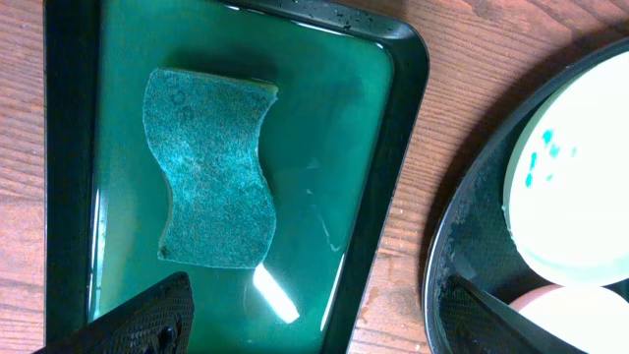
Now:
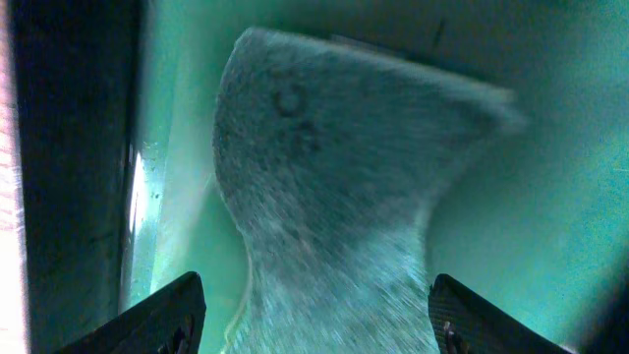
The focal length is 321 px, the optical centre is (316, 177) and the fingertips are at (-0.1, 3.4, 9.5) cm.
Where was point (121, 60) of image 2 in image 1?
[89, 86]
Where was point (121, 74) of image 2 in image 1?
[89, 92]
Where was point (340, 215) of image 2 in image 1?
[210, 148]
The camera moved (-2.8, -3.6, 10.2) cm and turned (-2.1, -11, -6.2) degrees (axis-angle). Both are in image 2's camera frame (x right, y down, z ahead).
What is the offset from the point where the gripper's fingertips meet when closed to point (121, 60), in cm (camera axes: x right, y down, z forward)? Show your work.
In image 1: (89, 86)
Lens distortion: small
With the camera's turn undone = (89, 86) rotated by (2.1, 11, 6.2) degrees = (179, 64)
Parallax in x = 179 - 121 = 58 px
Pixels from centre = 179 - 316 = -137 px
Depth = (focal length * move right - pixels from centre * move ahead) / parallax = (321 * (-2.8) - (-137) * 10.2) / 58 = (-898.8 - (-1397.4)) / 58 = 498.6 / 58 = 8.6 cm
Right of the camera = (x - centre x) * depth / focal length = (121 - 316) * 8.6 / 321 = -5.2 cm
Down from the camera = (y - centre y) * depth / focal length = (60 - 177) * 8.6 / 321 = -3.1 cm
Offset = (right, down, depth) - fingertips = (-5.2, -3.1, 8.6) - (-0.1, 3.4, 9.5) = (-5.1, -6.5, -0.9) cm
Between the fingers? no
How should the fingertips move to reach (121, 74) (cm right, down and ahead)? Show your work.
In image 1: (89, 92)
Lens distortion: small
With the camera's turn undone = (89, 92) rotated by (2.1, 11, 6.2) degrees = (179, 70)
Parallax in x = 179 - 121 = 58 px
Pixels from centre = 179 - 316 = -137 px
Depth = (focal length * move right - pixels from centre * move ahead) / parallax = (321 * (-2.8) - (-137) * 10.2) / 58 = (-898.8 - (-1397.4)) / 58 = 498.6 / 58 = 8.6 cm
Right of the camera = (x - centre x) * depth / focal length = (121 - 316) * 8.6 / 321 = -5.2 cm
Down from the camera = (y - centre y) * depth / focal length = (74 - 177) * 8.6 / 321 = -2.8 cm
Offset = (right, down, depth) - fingertips = (-5.2, -2.8, 8.6) - (-0.1, 3.4, 9.5) = (-5.1, -6.2, -0.9) cm
Between the fingers? no
